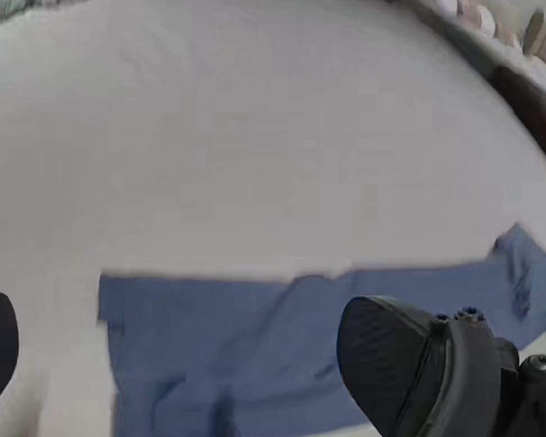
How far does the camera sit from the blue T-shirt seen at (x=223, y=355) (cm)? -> Estimated at 22.4 centimeters.
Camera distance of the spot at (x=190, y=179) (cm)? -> Looks like 30.9 centimeters.
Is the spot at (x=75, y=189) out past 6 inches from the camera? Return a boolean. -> True
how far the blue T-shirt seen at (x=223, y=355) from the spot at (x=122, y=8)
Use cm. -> Roughly 62.7 centimeters.
